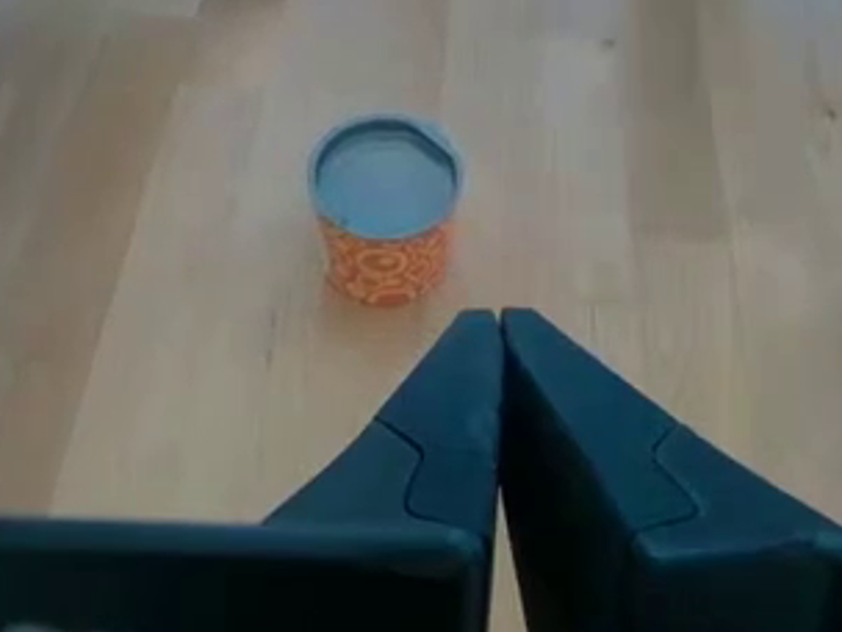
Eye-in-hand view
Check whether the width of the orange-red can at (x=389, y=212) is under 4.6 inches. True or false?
true
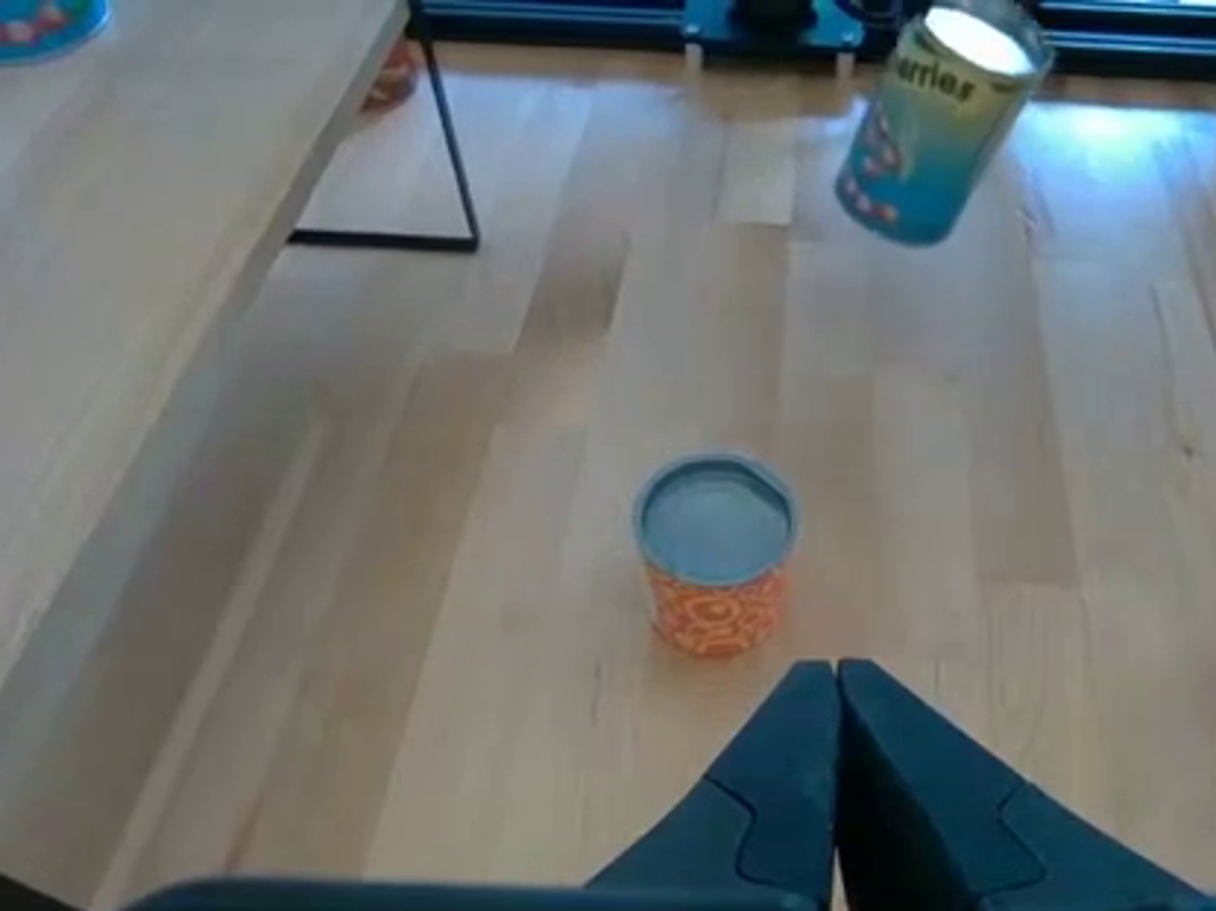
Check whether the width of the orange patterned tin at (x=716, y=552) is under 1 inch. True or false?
false
